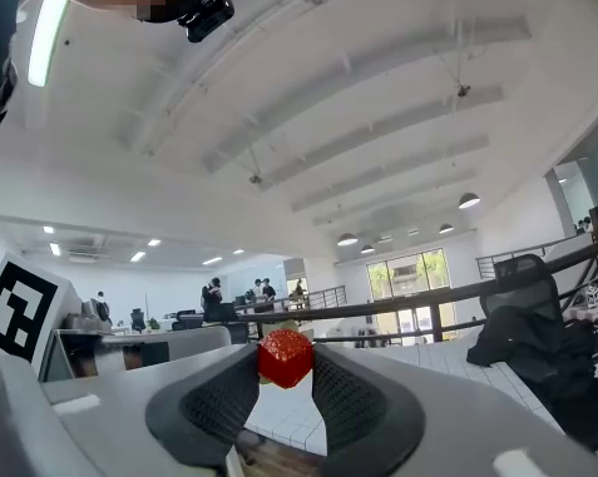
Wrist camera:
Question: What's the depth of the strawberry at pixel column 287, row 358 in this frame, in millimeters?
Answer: 92 millimeters.

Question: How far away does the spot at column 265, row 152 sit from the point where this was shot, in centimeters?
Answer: That's 337.2 centimeters.

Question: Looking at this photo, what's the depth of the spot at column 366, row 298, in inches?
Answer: It's about 271.4 inches away.

